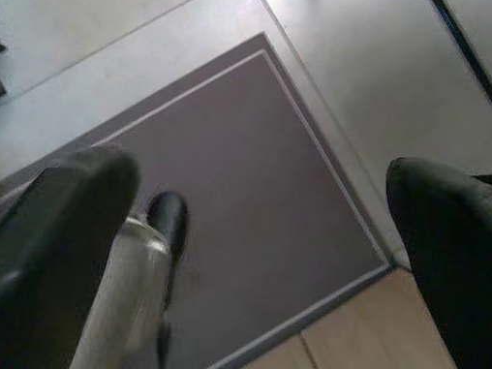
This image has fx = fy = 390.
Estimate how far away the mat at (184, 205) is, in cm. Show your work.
Physical size ≈ 46.8 cm
Endpoints: (129, 107), (267, 350)
Apparent size = √((267 - 129)² + (350 - 107)²) = 279 px
Depth = focal length × physical size / apparent size = 390 × 46.8 / 279 = 65.4 cm
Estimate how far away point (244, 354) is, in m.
0.65
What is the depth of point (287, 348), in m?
0.63
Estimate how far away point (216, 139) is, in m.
0.67
